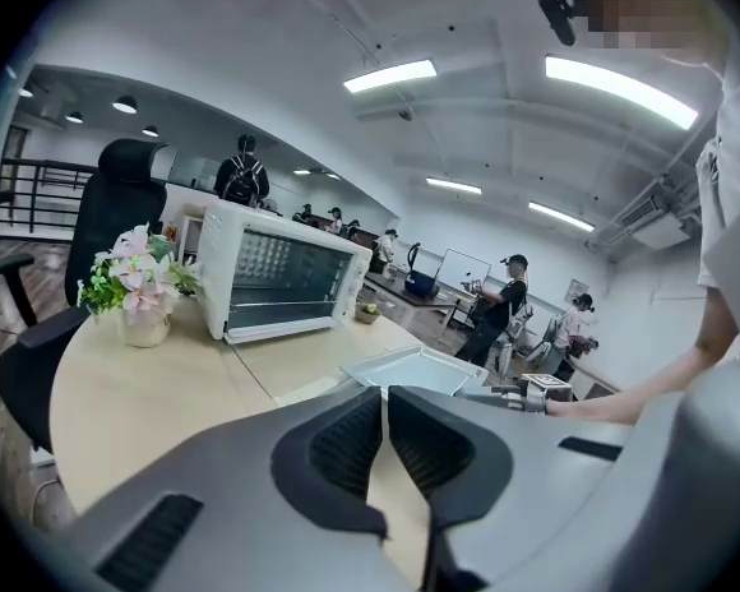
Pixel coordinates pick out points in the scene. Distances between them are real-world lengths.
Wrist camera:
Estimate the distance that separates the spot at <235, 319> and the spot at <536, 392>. Approx. 0.58 m
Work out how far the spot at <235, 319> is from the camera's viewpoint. Approx. 0.39 m
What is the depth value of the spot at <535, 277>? Approx. 3.64 m
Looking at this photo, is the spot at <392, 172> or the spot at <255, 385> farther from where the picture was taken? The spot at <392, 172>
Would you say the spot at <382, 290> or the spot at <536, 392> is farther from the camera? The spot at <382, 290>
